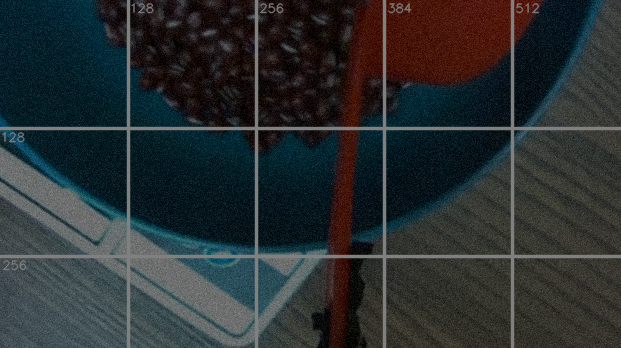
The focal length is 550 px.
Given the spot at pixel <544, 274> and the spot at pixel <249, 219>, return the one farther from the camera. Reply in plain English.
The spot at pixel <544, 274> is the more distant one.

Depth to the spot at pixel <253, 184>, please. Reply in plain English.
Depth: 18.1 centimeters.

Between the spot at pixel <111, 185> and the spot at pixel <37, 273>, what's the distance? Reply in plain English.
Somewhere around 13.7 centimeters.

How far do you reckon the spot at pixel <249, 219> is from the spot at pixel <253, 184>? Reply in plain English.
Just about 2.6 centimeters.

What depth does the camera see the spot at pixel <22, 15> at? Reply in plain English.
16.1 centimeters, roughly.

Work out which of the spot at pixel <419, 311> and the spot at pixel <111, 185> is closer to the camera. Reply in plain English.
The spot at pixel <111, 185> is the nearer one.

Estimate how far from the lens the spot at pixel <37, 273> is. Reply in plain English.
Approximately 25.9 centimeters.

